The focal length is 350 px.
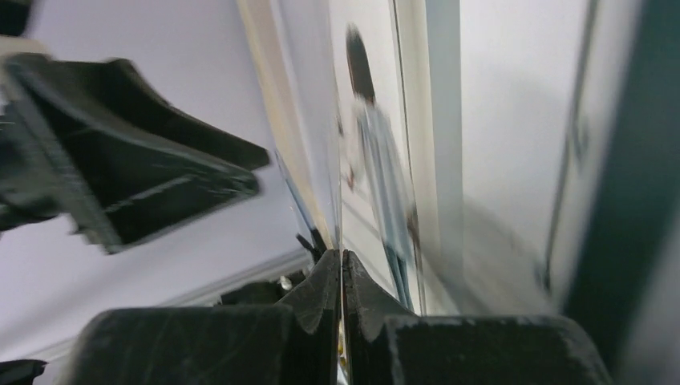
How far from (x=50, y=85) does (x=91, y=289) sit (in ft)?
2.158

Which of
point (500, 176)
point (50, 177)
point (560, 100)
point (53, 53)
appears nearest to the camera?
point (560, 100)

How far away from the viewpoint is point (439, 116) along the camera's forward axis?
0.101 metres

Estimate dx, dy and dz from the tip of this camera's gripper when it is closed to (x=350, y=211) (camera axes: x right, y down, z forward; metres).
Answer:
(0.004, -0.017, 0.089)

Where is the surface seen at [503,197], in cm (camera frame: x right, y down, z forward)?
(4.0, 0.0, 8.8)

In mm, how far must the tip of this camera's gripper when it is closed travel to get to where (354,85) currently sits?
77

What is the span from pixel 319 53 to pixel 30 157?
0.157 m

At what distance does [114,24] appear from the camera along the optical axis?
1.397 feet

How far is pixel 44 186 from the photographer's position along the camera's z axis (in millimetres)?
190

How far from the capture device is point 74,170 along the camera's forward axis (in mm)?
168

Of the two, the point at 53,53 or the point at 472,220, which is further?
the point at 53,53

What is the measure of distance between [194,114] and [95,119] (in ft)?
1.299

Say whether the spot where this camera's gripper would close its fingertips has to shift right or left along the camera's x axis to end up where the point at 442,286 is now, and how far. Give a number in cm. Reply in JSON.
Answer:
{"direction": "right", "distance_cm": 4.0}

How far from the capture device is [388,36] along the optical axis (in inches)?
4.47

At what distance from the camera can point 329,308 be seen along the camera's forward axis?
0.082 m

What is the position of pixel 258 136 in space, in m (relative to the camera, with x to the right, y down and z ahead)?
(-0.151, -0.104, 0.600)

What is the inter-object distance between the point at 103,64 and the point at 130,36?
0.274 m

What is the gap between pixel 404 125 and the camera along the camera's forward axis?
0.123 m

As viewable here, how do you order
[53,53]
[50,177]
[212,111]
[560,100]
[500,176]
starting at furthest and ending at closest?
[212,111]
[53,53]
[50,177]
[500,176]
[560,100]

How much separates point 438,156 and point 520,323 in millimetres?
81

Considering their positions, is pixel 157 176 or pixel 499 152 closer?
pixel 499 152

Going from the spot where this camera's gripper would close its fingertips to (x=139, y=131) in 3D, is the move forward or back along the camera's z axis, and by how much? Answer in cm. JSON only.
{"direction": "forward", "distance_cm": 3.0}

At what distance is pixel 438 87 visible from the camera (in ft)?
0.317

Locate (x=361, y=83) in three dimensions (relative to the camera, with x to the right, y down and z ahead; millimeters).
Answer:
(6, -48, 149)

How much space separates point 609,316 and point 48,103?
0.727ft

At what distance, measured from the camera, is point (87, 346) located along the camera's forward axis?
0.103 ft

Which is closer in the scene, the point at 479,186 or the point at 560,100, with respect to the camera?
the point at 560,100
